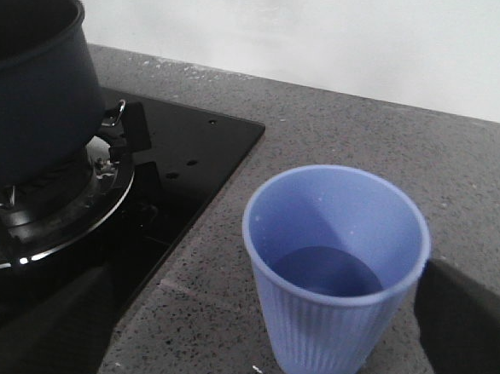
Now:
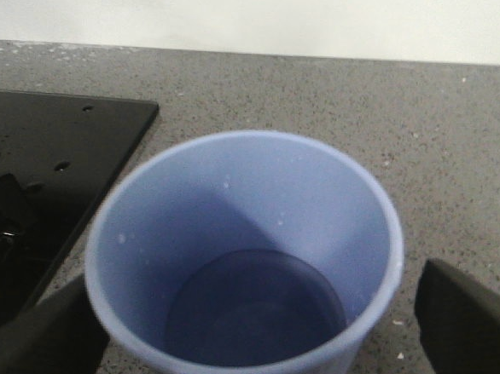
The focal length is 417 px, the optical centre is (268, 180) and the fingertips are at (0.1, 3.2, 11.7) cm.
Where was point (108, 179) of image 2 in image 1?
[224, 178]
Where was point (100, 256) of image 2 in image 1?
[250, 224]
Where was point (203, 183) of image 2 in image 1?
[306, 196]
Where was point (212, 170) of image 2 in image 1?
[313, 188]
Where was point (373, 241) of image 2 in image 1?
[411, 251]
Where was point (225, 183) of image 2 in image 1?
[320, 198]
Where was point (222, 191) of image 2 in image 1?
[317, 203]
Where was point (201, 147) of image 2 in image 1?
[309, 172]
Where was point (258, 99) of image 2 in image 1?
[344, 133]
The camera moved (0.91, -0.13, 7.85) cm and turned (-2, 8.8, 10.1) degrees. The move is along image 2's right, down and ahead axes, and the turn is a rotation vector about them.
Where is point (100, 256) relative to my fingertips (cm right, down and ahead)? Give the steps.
Match in image 1: (250, 224)
Lens distortion: small
Without the rotation = (250, 224) rotated by (2, -8.8, -10.1) degrees = (192, 218)
Parallax in x = 192 − 100 = 92 px
Pixels from centre = 192 − 268 = -76 px
Depth = (focal length × move right − pixels from centre × move ahead) ÷ parallax = (417 × 0.91 − (-76) × 7.85) ÷ 92 = (379.47 − (-596.6)) ÷ 92 = 976.07 ÷ 92 = 10.6 cm
Right of the camera = (x − centre x) × depth ÷ focal length = (100 − 268) × 10.6 ÷ 417 = -4.3 cm
Down from the camera = (y − centre y) × depth ÷ focal length = (256 − 180) × 10.6 ÷ 417 = 1.9 cm
Offset = (right, down, depth) − fingertips = (-4.3, 1.9, 10.6) − (0.1, 3.2, 11.7) = (-4.4, -1.3, -1.1) cm
Would the fingertips close on that exact spot? maybe
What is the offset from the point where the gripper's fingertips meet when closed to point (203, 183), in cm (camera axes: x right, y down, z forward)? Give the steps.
Match in image 1: (306, 196)
Lens distortion: small
Without the rotation = (306, 196) rotated by (2, -8.8, -10.1) degrees = (243, 180)
Parallax in x = 243 − 203 = 40 px
Pixels from centre = 243 − 268 = -25 px
Depth = (focal length × move right − pixels from centre × move ahead) ÷ parallax = (417 × 0.91 − (-25) × 7.85) ÷ 40 = (379.47 − (-196.25)) ÷ 40 = 575.72 ÷ 40 = 14.4 cm
Right of the camera = (x − centre x) × depth ÷ focal length = (203 − 268) × 14.4 ÷ 417 = -2.2 cm
Down from the camera = (y − centre y) × depth ÷ focal length = (183 − 180) × 14.4 ÷ 417 = 0.1 cm
Offset = (right, down, depth) − fingertips = (-2.2, 0.1, 14.4) − (0.1, 3.2, 11.7) = (-2.3, -3.1, 2.7) cm
Would the fingertips close on that exact spot? no
